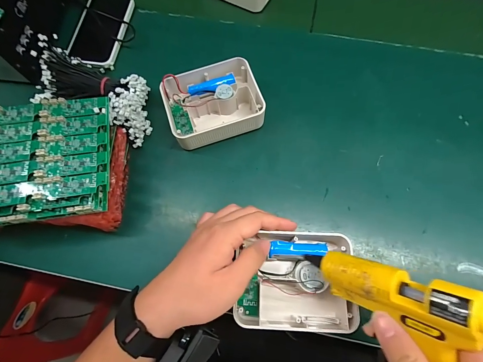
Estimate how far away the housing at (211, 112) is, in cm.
36.7
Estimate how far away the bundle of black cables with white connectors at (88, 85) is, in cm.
36.0
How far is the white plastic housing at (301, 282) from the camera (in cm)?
29.3
